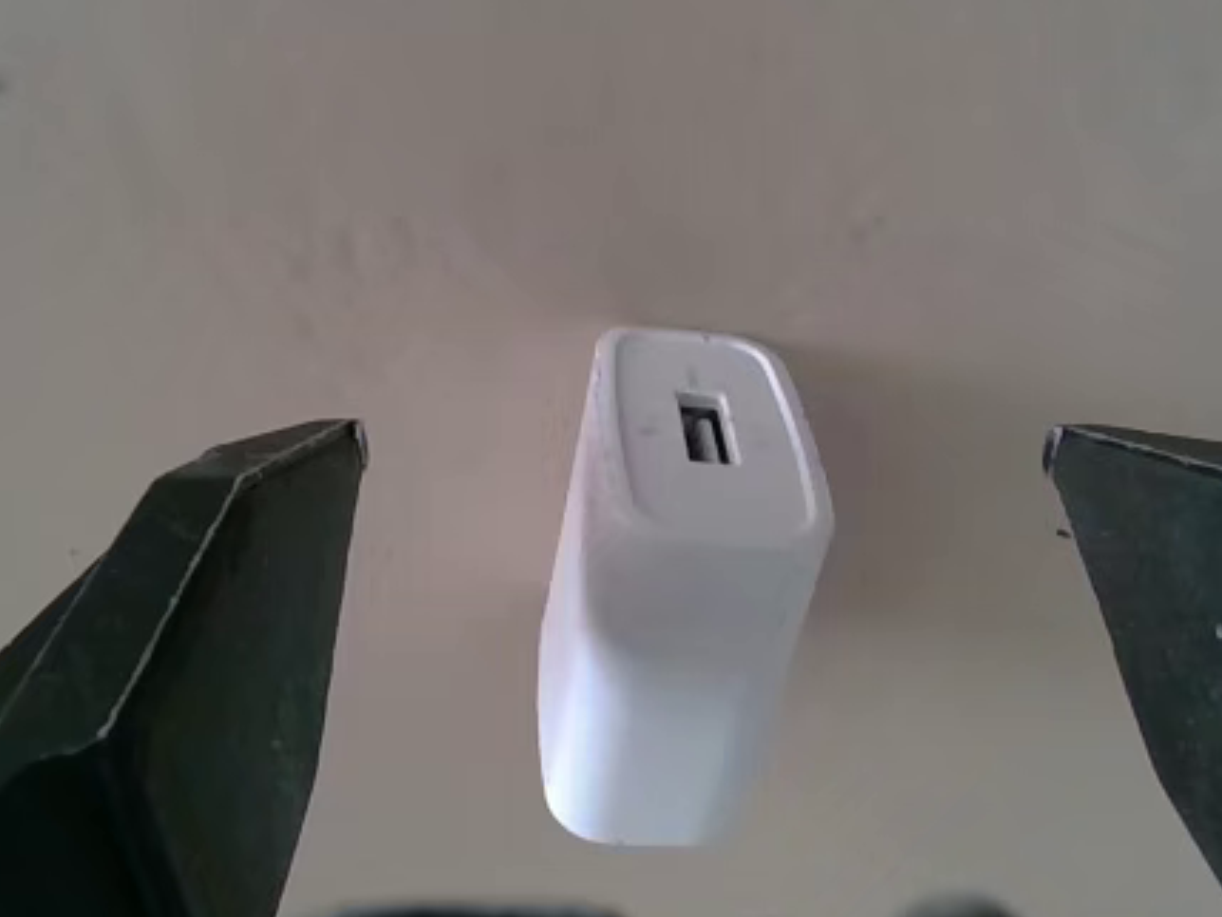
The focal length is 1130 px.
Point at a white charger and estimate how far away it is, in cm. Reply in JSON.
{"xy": [699, 522], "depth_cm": 9.6}
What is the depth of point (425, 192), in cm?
12.5
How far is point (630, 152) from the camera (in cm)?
12.4
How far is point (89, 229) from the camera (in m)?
0.126
